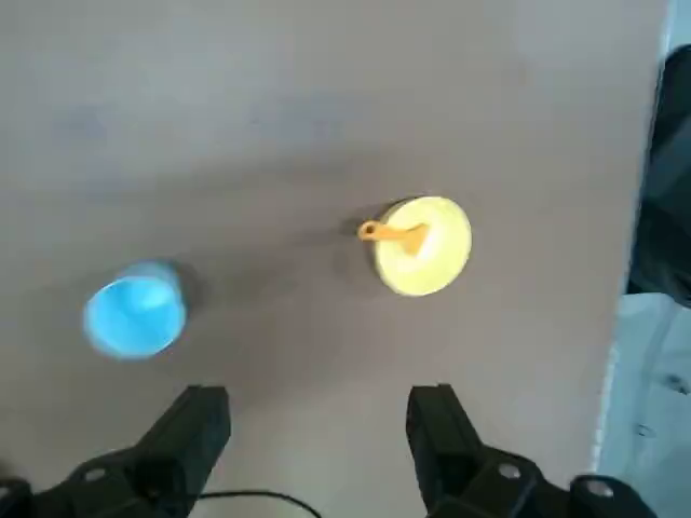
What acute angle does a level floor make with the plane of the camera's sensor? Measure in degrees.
around 25 degrees
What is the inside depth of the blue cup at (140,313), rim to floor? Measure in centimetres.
around 7.8 centimetres
